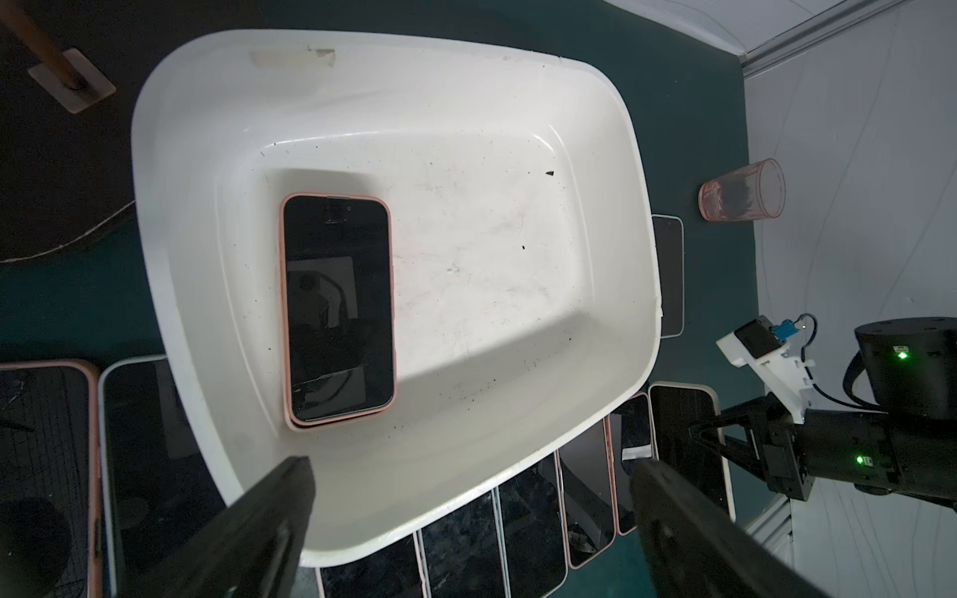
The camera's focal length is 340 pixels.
The breadth of the pink cup is about 2.6 in.
The pink-cased phone lies at roughly 9.2 in from the camera.
